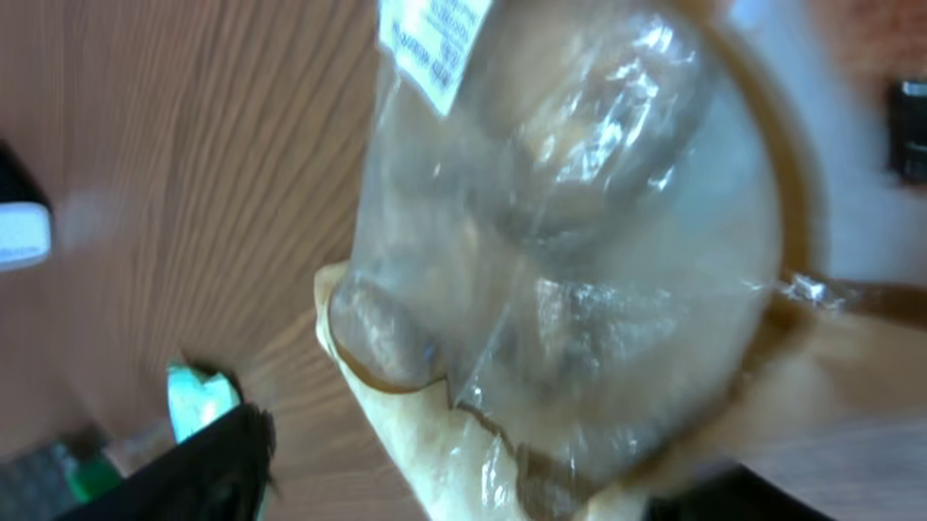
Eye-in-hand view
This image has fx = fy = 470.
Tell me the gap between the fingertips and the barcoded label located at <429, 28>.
roughly 10.8 cm
